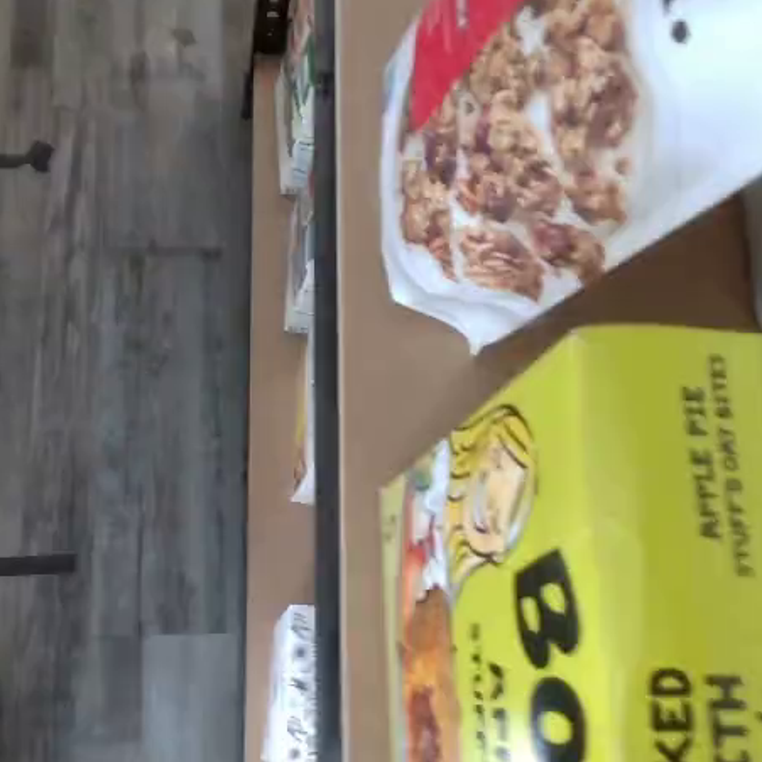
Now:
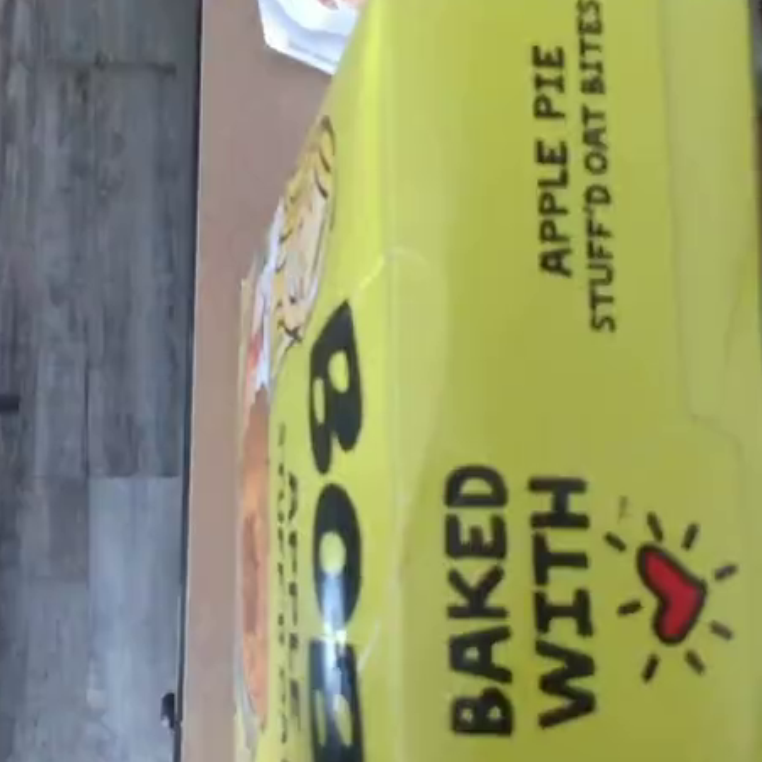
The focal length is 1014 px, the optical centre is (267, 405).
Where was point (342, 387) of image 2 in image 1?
[558, 609]
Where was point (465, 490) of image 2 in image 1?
[663, 685]
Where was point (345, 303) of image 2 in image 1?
[557, 550]
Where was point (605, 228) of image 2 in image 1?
[740, 507]
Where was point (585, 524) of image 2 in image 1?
[743, 706]
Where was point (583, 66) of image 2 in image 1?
[716, 400]
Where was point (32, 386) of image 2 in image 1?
[89, 547]
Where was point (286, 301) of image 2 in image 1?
[470, 528]
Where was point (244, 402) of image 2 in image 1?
[401, 594]
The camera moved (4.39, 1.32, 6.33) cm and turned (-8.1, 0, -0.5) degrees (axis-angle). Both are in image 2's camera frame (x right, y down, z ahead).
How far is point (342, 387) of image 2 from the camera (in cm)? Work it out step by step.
Match in image 1: (558, 609)
Lens distortion: small
Corrected for the turn = (558, 609) rotated by (8.1, 0, 0.5) degrees = (552, 465)
Shift in x = 552 - 342 = 210 px
Pixels from centre = 552 - 267 = 285 px
Depth = (focal length * move right - pixels from centre * move ahead) / shift = (1014 * 4.39 - 285 * 6.33) / 210 = (4451.46 - 1804.05) / 210 = 2647.41 / 210 = 12.6 cm
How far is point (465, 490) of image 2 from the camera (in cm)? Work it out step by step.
Match in image 1: (663, 685)
Lens distortion: small
Corrected for the turn = (663, 685) rotated by (8.1, 0, 0.5) degrees = (650, 539)
Shift in x = 650 - 465 = 185 px
Pixels from centre = 650 - 267 = 383 px
Depth = (focal length * move right - pixels from centre * move ahead) / shift = (1014 * 4.39 - 383 * 6.33) / 185 = (4451.46 - 2424.39) / 185 = 2027.07 / 185 = 11.0 cm
